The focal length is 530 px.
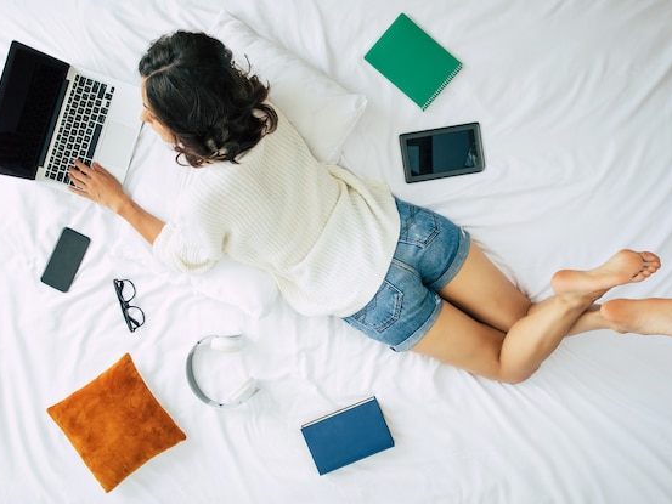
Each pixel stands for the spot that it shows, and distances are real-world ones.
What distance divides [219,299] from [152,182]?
37 cm

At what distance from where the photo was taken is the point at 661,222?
1.28 m

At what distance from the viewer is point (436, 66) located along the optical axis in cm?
136

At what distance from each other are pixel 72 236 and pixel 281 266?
2.10ft

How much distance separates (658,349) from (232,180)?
108 cm

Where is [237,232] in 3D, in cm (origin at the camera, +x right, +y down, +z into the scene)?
(-20, -4, 110)

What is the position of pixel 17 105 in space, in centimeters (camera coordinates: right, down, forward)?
(-79, -37, 134)

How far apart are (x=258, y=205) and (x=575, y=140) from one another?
83 cm

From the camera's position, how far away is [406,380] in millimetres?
1338

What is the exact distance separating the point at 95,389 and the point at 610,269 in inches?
49.3

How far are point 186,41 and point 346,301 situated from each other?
62cm

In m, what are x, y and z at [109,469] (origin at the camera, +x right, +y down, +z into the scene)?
(-0.57, 0.55, 1.34)

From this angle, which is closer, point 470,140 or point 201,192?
point 201,192

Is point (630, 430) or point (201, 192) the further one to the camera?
point (630, 430)

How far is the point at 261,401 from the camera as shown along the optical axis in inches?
54.2

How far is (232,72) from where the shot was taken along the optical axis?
0.95 metres

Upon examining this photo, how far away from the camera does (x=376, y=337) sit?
1.26m

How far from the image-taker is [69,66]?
4.63ft

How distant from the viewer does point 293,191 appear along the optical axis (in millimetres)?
1123

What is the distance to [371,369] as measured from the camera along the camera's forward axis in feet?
4.43
